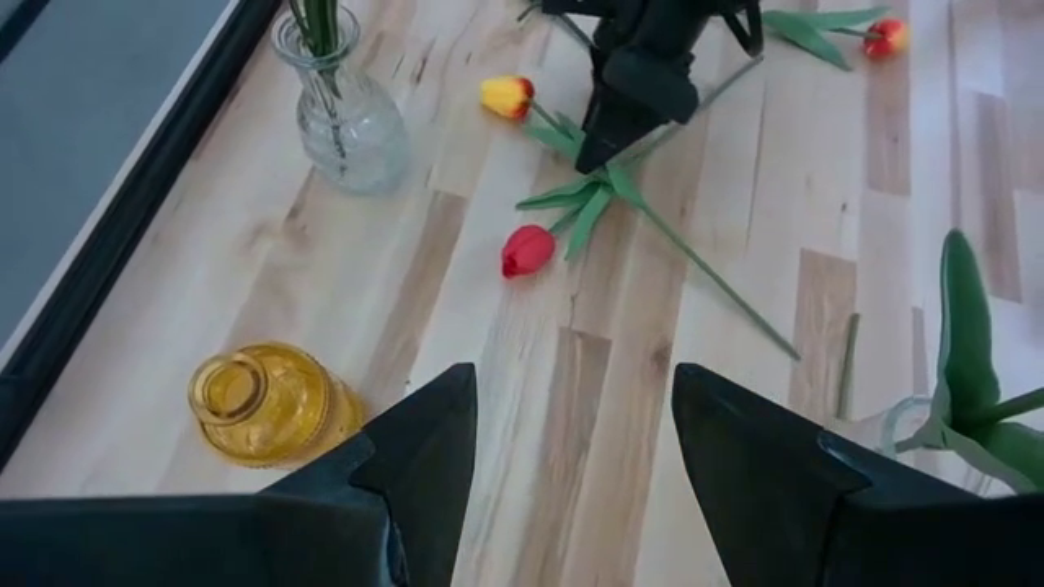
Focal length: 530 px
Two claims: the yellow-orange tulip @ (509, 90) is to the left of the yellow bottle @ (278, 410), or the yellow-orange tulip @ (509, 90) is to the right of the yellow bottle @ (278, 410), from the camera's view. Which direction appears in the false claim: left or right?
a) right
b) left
b
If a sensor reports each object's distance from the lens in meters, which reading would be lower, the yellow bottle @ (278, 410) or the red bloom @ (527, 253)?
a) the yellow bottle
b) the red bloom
a
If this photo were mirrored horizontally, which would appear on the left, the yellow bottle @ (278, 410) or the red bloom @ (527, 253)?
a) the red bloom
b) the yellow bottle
a
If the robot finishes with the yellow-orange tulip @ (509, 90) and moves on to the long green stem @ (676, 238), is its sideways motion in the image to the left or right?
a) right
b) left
a
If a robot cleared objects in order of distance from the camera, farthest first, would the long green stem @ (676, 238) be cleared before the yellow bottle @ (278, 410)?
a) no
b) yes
b
